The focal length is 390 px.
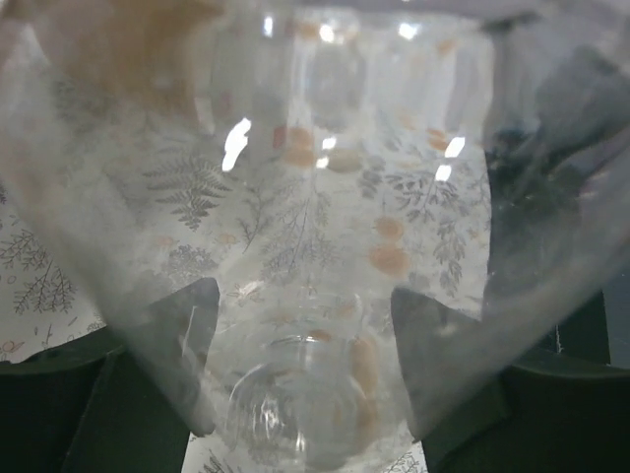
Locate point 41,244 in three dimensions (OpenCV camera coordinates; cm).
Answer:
(-23.1, 0.4, 33.2)

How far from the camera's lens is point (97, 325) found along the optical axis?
0.312m

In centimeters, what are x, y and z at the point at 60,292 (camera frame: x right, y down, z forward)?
(-20.6, 4.3, 31.9)

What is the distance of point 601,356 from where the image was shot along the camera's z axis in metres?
0.374

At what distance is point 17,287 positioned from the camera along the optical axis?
0.315 m

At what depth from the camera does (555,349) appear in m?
0.368

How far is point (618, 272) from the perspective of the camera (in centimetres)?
42.1

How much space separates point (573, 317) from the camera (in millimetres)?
387

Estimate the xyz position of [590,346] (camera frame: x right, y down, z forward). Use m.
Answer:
(0.279, 0.105, 0.376)

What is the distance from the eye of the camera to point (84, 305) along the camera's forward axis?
12.49 inches

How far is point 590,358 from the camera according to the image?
37.0 cm

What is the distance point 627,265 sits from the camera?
424 mm
